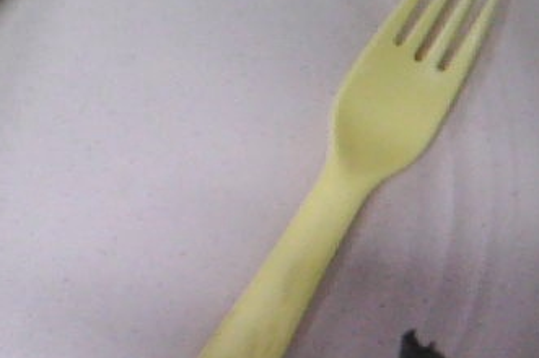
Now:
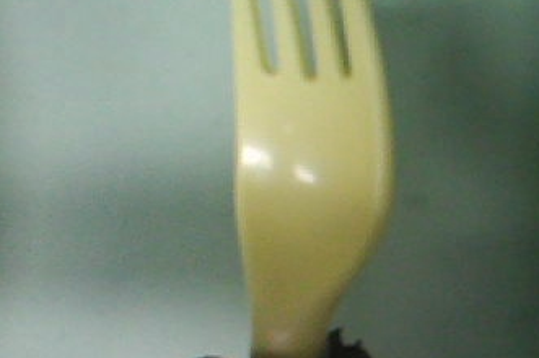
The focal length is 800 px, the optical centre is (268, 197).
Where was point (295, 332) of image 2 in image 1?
moved
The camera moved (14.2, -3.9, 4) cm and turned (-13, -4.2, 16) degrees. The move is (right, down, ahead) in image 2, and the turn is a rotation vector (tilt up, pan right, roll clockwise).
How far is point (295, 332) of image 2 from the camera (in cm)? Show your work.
Match in image 1: it moved, so can't triangulate
Estimated depth ≈ 10.7 cm
